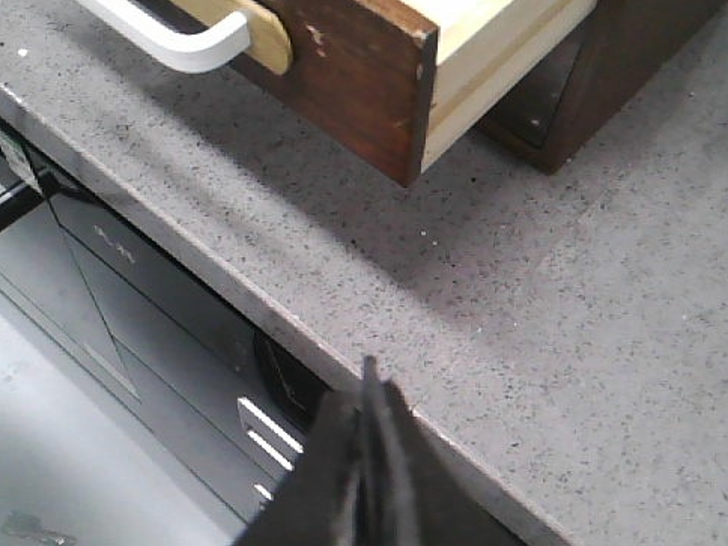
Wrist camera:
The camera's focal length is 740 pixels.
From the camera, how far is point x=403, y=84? 258 mm
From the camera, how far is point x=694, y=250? 420 mm
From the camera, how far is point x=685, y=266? 413 mm
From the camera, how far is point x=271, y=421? 603 mm
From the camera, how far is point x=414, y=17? 241 mm
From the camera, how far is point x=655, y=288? 405 mm
